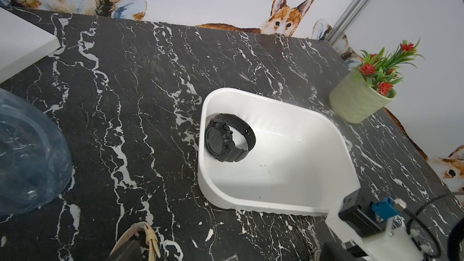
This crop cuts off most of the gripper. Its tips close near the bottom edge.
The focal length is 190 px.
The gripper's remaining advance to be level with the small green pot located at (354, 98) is 0.351 metres.
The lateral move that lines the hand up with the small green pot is 0.268 metres to the right.
